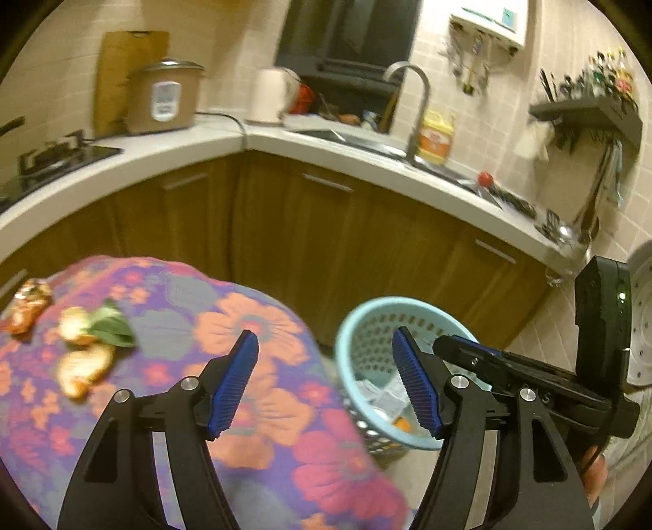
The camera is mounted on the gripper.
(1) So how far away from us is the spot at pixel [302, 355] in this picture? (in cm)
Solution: 24cm from the camera.
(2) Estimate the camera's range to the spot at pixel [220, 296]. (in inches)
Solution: The depth is 11in.
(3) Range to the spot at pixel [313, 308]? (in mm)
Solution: Somewhere near 932mm.
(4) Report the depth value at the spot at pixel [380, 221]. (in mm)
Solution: Looks like 664mm.
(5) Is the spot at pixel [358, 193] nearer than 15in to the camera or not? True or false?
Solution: false
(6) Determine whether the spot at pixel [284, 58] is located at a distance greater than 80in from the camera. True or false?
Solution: false
